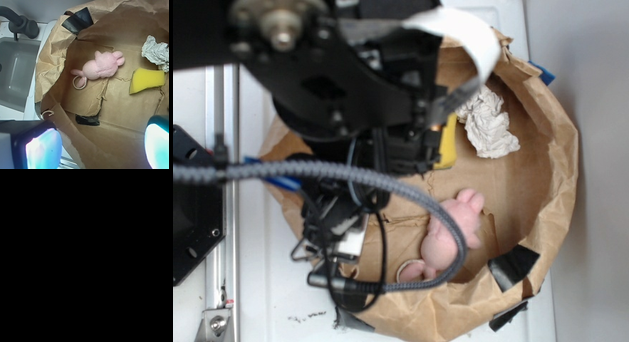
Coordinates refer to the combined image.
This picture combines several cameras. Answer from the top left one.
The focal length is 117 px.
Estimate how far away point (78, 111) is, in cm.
23.6
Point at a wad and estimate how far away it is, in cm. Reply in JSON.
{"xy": [161, 53], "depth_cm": 18.0}
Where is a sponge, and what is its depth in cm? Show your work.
Pixel: (147, 80)
Endpoints: (142, 67), (148, 88)
Span in the image = √((148 - 142)² + (88 - 67)²) = 22 px
Physical span ≈ 3.7 cm
Distance = focal length · physical span / span in the image = 117 · 3.7 / 22 = 19.7 cm
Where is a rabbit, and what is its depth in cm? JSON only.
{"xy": [101, 65], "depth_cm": 20.0}
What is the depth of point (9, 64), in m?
0.367
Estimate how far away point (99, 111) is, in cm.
23.5
